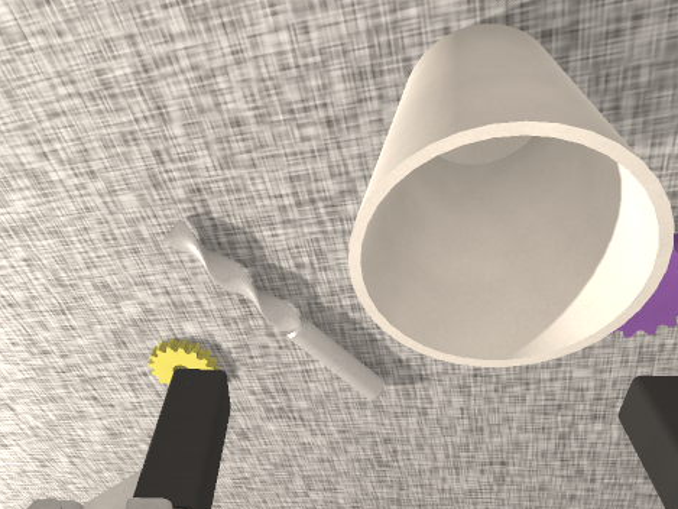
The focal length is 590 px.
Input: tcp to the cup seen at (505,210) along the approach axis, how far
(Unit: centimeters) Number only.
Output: 9.6
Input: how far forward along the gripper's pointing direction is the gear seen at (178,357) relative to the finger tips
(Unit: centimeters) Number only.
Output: 15.1
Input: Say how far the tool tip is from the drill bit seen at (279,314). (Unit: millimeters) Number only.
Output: 168
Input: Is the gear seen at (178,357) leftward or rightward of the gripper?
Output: left
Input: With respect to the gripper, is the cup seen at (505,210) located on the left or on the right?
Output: right
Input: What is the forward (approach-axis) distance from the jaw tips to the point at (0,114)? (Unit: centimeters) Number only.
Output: 14.8
